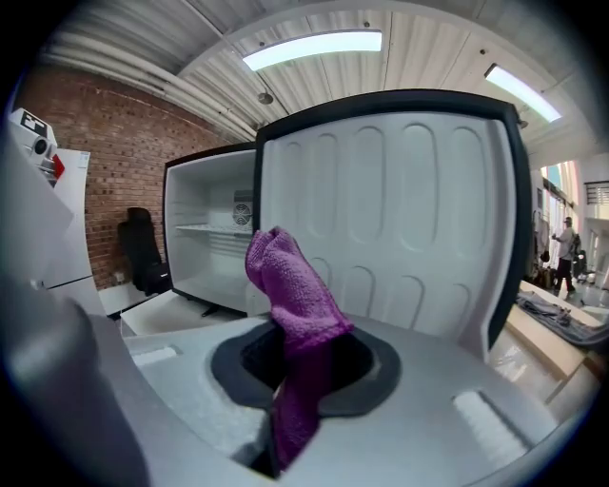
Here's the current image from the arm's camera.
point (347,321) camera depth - 0.079 m
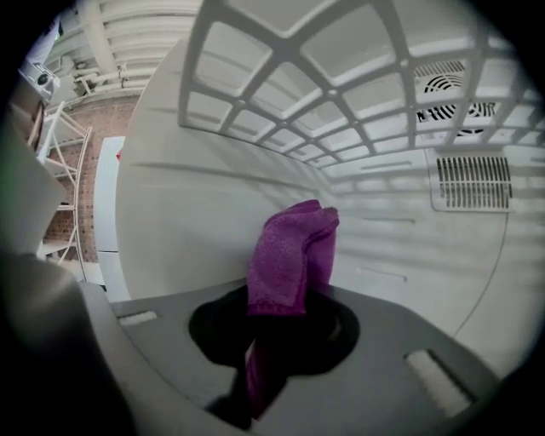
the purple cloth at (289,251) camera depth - 0.075 m
